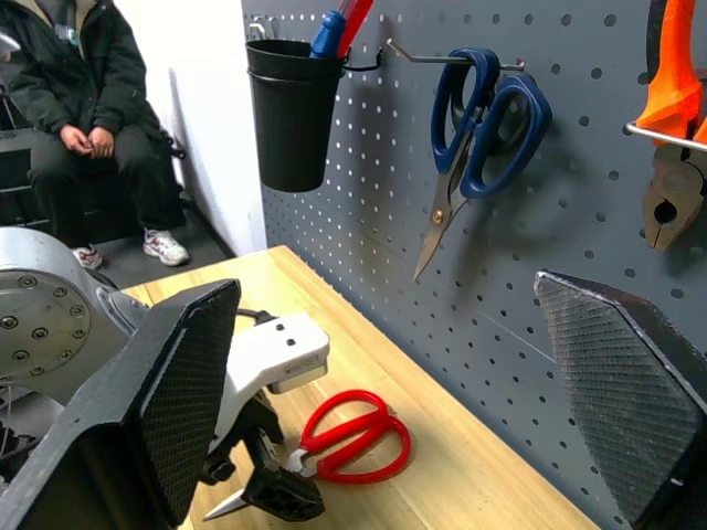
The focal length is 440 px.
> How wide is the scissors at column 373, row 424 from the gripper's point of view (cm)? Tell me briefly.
About 9.5 centimeters, judging by the image.
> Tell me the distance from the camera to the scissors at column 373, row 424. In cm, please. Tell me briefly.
About 38.8 centimeters.
